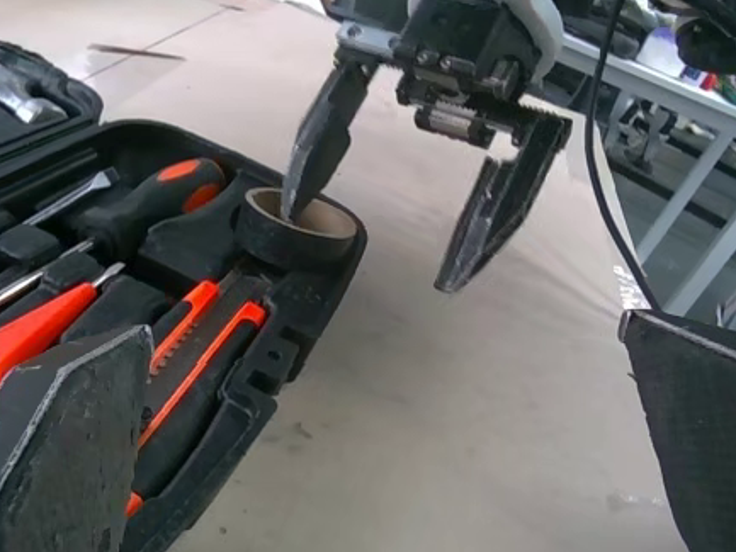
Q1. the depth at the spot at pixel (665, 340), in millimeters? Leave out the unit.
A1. 90

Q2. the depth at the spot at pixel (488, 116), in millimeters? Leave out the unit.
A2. 279

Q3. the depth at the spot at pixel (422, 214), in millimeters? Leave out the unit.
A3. 413

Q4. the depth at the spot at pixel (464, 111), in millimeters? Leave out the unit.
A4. 288

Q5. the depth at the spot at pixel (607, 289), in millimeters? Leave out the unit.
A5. 417

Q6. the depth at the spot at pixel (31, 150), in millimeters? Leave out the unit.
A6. 275

